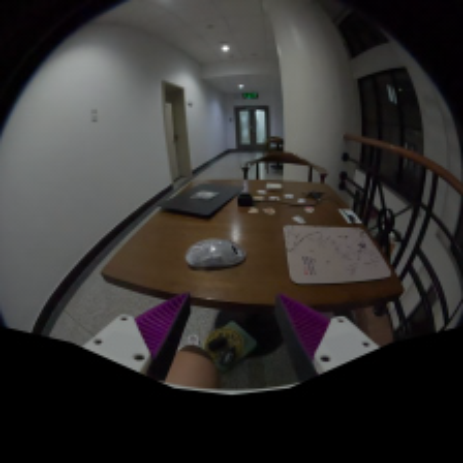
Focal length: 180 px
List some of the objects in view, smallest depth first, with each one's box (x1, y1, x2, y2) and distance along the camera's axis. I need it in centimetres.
- silver computer mouse: [186, 238, 246, 269], 37.0 cm
- white mouse pad: [283, 225, 391, 283], 37.4 cm
- small paper piece: [339, 209, 362, 223], 53.7 cm
- small black box: [238, 192, 254, 207], 61.1 cm
- black laptop: [159, 184, 244, 217], 66.8 cm
- small paper piece: [190, 190, 219, 200], 70.7 cm
- wooden chair: [242, 151, 329, 184], 144.2 cm

